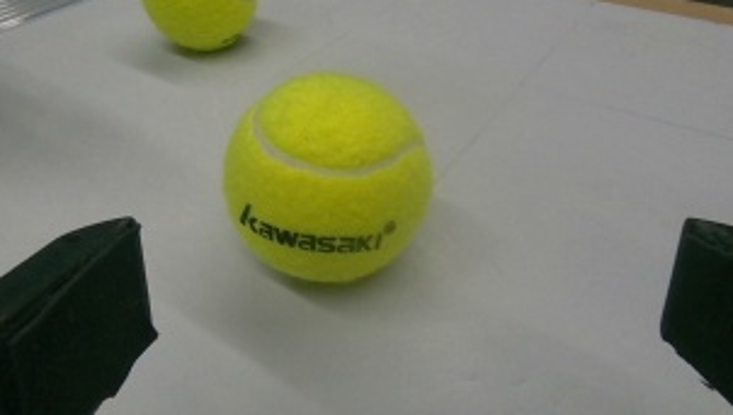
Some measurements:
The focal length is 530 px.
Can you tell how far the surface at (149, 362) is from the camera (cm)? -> 15.8 centimetres
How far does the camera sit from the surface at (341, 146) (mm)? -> 145 millimetres
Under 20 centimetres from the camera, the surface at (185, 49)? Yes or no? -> No
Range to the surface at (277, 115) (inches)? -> 5.9 inches
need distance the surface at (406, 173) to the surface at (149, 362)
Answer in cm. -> 9.6 centimetres
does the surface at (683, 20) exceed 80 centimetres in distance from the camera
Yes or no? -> No
